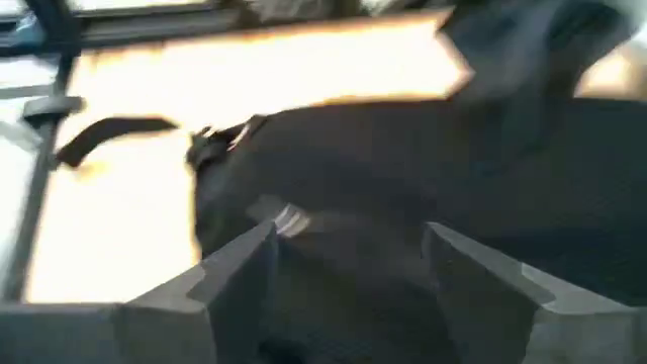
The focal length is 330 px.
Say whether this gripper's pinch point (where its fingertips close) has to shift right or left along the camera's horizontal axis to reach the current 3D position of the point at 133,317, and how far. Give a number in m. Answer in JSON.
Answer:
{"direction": "left", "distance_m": 0.032}

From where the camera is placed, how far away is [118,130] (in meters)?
0.322

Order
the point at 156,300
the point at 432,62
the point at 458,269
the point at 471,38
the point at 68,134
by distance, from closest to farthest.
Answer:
the point at 156,300 → the point at 458,269 → the point at 471,38 → the point at 68,134 → the point at 432,62

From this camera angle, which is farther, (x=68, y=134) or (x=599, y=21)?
(x=68, y=134)

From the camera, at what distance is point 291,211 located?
24.7 centimetres

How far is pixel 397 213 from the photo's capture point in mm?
239

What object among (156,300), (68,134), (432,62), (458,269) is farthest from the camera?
(432,62)

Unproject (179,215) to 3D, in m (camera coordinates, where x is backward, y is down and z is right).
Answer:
(-0.274, 0.028, -0.119)

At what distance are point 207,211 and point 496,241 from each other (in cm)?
21.3

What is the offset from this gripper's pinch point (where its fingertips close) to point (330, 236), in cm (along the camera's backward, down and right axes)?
(-11.9, 1.8, -0.4)

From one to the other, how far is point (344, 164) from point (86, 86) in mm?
303

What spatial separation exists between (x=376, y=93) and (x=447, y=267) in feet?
1.077

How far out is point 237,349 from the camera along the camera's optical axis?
7.1cm

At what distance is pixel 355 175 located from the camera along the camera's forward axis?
0.257 metres

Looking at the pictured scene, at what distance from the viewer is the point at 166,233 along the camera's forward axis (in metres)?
0.264

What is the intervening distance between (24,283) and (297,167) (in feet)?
0.704

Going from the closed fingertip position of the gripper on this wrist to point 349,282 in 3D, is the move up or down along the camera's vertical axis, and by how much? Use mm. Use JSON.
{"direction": "down", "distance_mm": 44}

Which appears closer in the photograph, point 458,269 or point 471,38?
point 458,269

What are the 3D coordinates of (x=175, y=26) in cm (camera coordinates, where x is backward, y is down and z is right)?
(-41.5, -19.9, -18.6)

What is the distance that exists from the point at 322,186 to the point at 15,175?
0.271 m

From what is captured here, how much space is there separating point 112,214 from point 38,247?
5.4 centimetres

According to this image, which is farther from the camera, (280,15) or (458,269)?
(280,15)

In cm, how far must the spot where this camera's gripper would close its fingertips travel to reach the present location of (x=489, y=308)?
4.6

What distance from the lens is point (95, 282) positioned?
0.773 ft

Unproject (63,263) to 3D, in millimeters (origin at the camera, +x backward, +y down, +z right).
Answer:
(-242, 60, -192)

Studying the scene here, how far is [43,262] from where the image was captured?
0.243m

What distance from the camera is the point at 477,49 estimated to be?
20.2 centimetres
